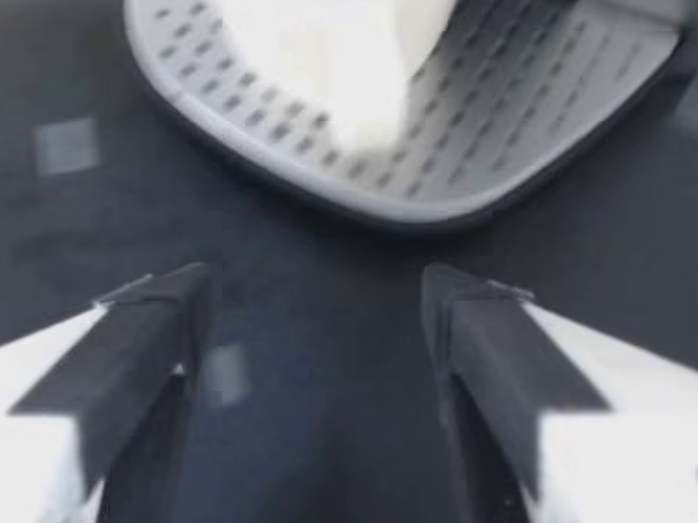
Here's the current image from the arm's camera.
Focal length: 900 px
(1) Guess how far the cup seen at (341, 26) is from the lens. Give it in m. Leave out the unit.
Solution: 0.205
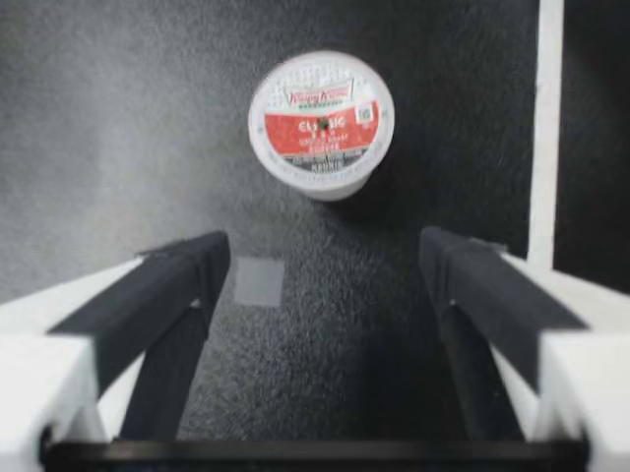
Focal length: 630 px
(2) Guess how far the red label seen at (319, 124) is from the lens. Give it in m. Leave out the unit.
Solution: 0.236
